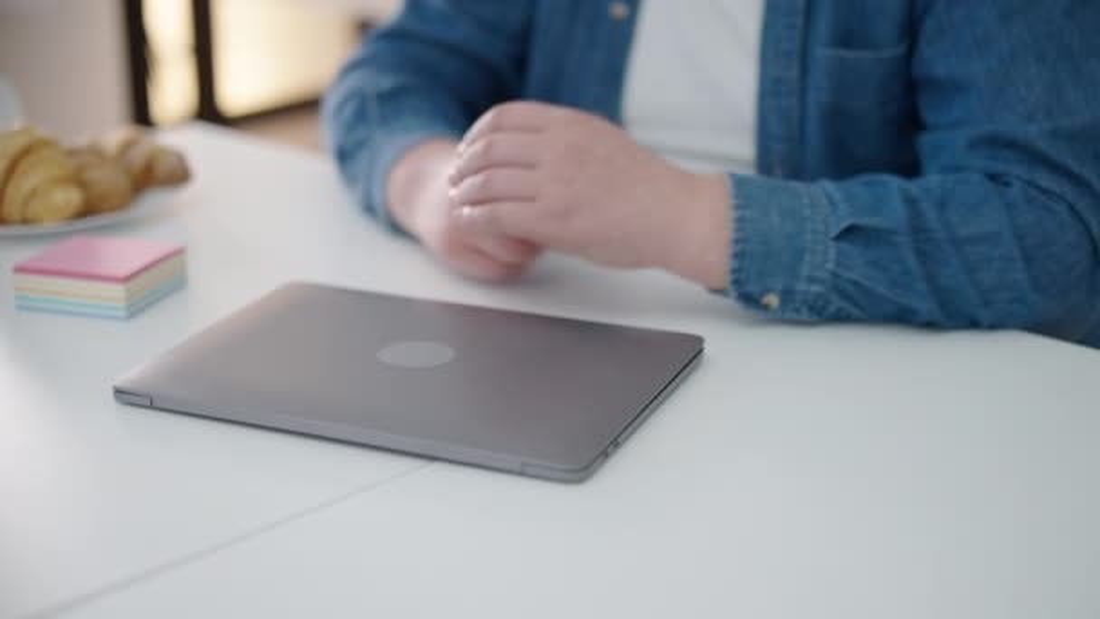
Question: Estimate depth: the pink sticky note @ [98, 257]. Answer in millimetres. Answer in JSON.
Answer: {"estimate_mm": 1200}

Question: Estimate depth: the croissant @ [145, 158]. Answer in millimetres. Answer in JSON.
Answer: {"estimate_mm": 1386}

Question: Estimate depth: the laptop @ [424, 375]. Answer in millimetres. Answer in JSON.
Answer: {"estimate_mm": 1058}

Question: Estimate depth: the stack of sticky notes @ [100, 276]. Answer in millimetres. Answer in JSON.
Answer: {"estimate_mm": 1167}

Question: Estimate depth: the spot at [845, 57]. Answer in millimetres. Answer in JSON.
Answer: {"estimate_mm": 1357}

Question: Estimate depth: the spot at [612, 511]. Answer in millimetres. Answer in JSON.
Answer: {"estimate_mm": 960}

